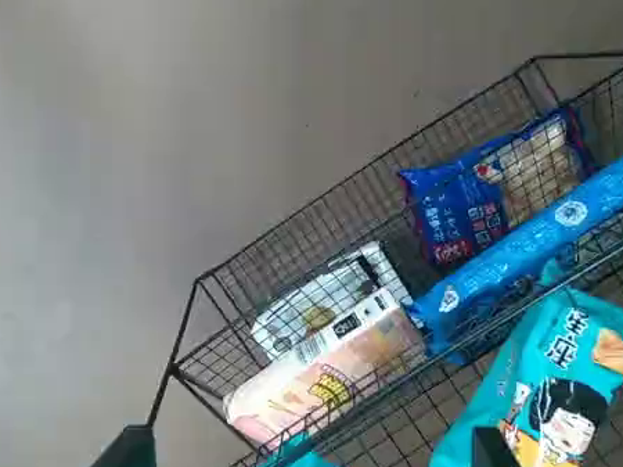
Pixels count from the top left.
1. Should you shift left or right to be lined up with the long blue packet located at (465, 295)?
right
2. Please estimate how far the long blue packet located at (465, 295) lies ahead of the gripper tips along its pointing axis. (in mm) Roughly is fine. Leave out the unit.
228
